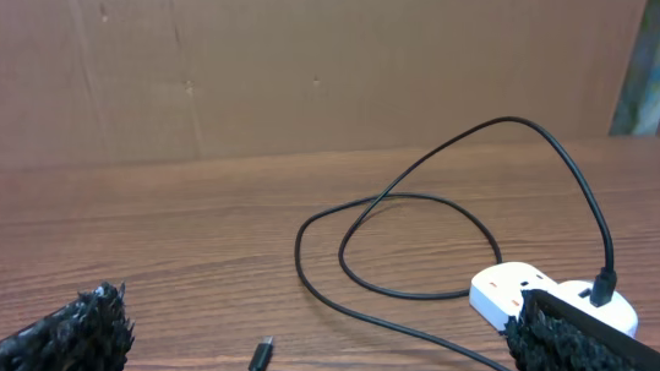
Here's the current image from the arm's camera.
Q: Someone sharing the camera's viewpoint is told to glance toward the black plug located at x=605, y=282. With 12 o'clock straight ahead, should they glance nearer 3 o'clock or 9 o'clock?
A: 3 o'clock
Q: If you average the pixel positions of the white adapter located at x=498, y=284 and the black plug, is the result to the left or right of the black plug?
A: left
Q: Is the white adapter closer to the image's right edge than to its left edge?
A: yes
